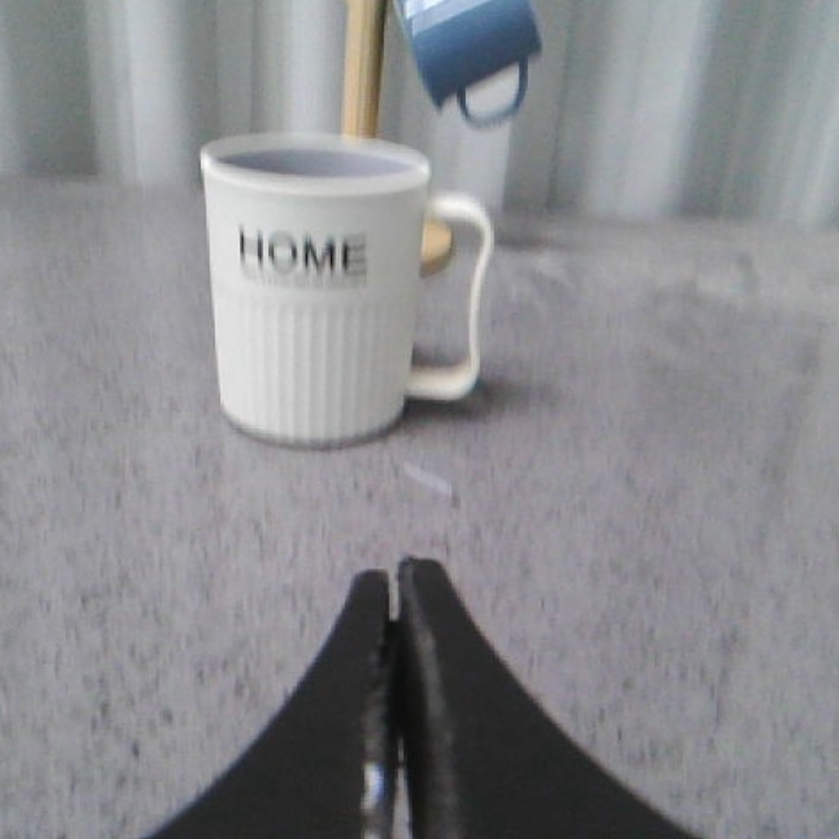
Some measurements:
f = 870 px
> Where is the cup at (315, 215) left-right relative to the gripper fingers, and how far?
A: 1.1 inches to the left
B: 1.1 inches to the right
A
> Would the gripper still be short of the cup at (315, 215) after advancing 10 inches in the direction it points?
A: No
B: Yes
A
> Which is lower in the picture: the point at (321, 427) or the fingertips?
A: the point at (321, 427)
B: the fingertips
B
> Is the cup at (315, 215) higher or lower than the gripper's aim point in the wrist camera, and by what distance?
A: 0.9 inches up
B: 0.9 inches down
A
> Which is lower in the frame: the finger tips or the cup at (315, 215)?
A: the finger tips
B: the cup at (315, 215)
A
